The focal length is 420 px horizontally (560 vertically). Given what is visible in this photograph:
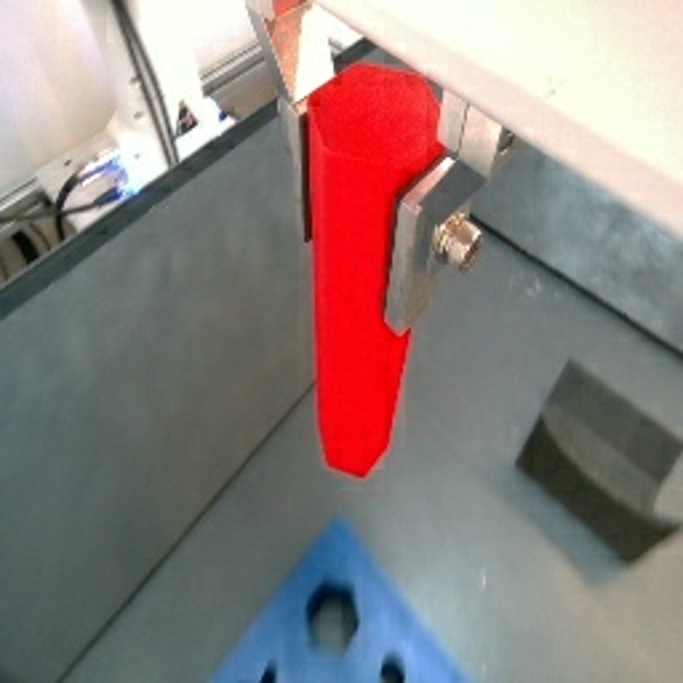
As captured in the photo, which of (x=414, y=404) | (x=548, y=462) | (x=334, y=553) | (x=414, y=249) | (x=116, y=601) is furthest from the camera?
(x=414, y=404)

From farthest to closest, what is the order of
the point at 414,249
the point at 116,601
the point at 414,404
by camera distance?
the point at 414,404 > the point at 116,601 > the point at 414,249

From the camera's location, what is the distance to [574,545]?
1.301 ft

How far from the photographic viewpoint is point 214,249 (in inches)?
16.41

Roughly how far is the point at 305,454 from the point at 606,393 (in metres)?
0.32

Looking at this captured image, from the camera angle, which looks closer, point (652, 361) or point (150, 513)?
point (150, 513)

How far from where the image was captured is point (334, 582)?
13.37 inches

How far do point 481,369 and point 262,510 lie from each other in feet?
0.91

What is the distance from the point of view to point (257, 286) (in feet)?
1.45

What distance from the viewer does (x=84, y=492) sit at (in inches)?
14.01

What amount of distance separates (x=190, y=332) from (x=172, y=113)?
0.25 metres

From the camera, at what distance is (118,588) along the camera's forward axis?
372 mm

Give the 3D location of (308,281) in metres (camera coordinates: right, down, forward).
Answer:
(-0.029, -0.054, 0.475)

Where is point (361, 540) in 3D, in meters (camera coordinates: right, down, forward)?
(0.027, 0.142, 0.403)

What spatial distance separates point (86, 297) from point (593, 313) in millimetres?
572

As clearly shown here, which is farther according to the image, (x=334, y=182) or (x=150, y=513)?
(x=150, y=513)

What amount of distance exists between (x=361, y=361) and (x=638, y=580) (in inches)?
14.60

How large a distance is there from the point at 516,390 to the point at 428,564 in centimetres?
18.8

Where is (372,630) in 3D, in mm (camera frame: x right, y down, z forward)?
(30, 166, 320)

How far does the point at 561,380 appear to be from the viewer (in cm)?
45.8

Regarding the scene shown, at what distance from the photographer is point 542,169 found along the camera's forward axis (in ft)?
1.84

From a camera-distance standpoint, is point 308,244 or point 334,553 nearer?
point 334,553

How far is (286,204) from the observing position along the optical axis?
0.46 m
